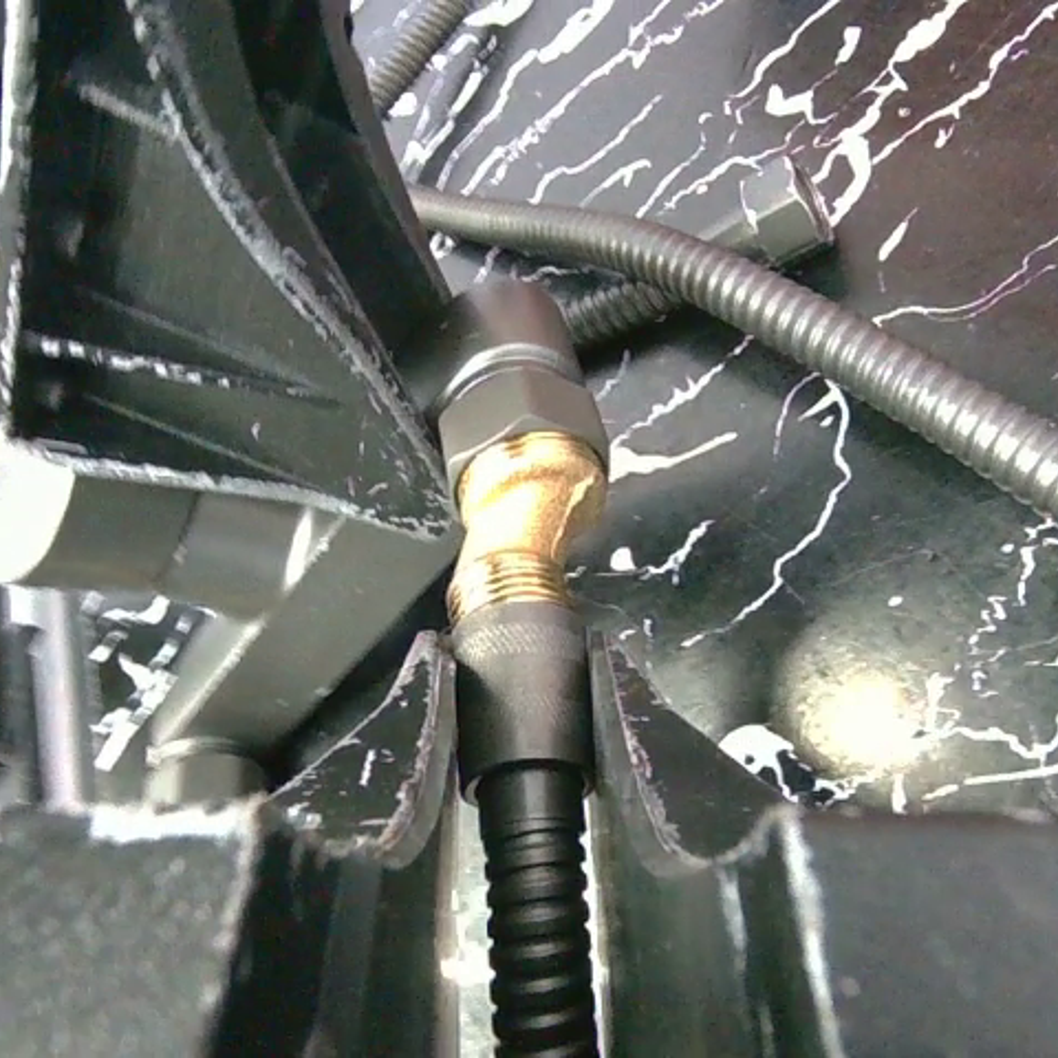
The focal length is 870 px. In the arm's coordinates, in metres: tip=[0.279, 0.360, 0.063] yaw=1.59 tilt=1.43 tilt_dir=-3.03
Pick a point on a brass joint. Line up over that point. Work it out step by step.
Brass joint: at (532, 490)
Spot straight below the gripper: (538, 650)
Error right in the picture ≈ 0.012 m
Error up in the picture ≈ 0.018 m
Picture right, in the arm's axes = (cos(yaw), sin(yaw)) = (cos(1.59), sin(1.59)) = (-0.019, 1.000)
Picture up, in the arm's axes = (-sin(yaw), cos(yaw)) = (-1.000, -0.019)
Move = error right * picture right + error up * picture up = 0.012 * (-0.019, 1.000) + 0.018 * (-1.000, -0.019) = (-0.018, 0.012) m
Goal = tip + move = (0.279, 0.360) + (-0.018, 0.012) = (0.261, 0.372) m
Distance to move = sqrt((-0.018)^2 + 0.012^2) = 0.022 m
Lined up already (within 0.02 m)? 0.022 >= 0.02, so no
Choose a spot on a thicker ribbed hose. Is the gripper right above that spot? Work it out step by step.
Thicker ribbed hose: at (415, 49)
Spot straight below the gripper: (538, 650)
Error right in the picture ≈ -0.077 m
Error up in the picture ≈ 0.292 m
Picture right, in the arm's axes = (cos(yaw), sin(yaw)) = (cos(1.59), sin(1.59)) = (-0.019, 1.000)
Picture up, in the arm's axes = (-sin(yaw), cos(yaw)) = (-1.000, -0.019)
Move = error right * picture right + error up * picture up = -0.077 * (-0.019, 1.000) + 0.292 * (-1.000, -0.019) = (-0.291, -0.083) m
Goal = tip + move = (0.279, 0.360) + (-0.291, -0.083) = (-0.012, 0.277) m
Distance to move = sqrt((-0.291)^2 + (-0.083)^2) = 0.303 m
Lined up (within 0.02 m)? 0.303 >= 0.02, so no
